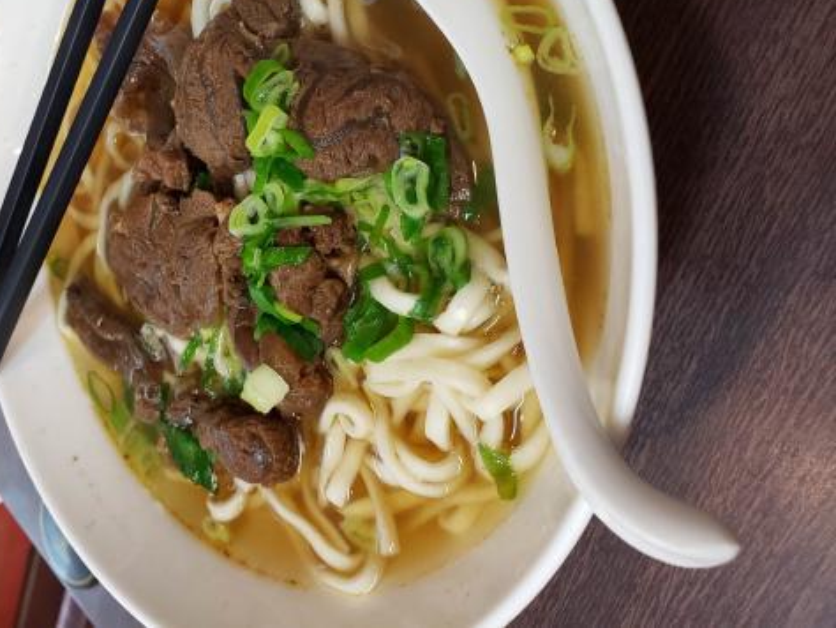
A ruler laid along the chopped green onion at (434, 163) would read about 1.9 centimeters.
From the viewpoint of this photo, the beef chunk at (228, 74) is 36.9 centimeters away.
The chopped green onion at (434, 163) has a width of 1.1 centimeters.
